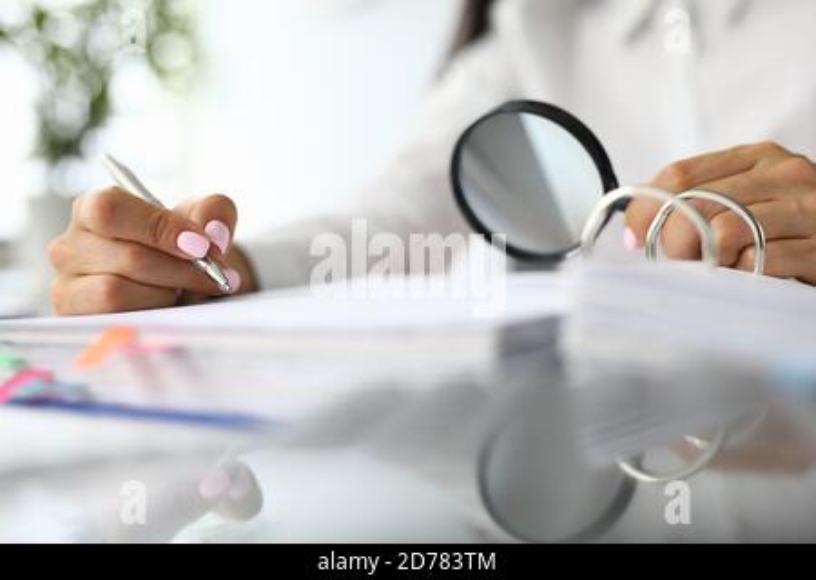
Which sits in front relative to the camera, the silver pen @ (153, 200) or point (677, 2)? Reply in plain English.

The closer one is the silver pen @ (153, 200).

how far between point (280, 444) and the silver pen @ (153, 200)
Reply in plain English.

approx 21.1 cm

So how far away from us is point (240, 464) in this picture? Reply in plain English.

The depth is 51.1 cm.

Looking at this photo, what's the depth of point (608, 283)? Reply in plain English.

Depth: 47.7 cm.

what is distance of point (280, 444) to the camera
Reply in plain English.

51.3 cm or so.

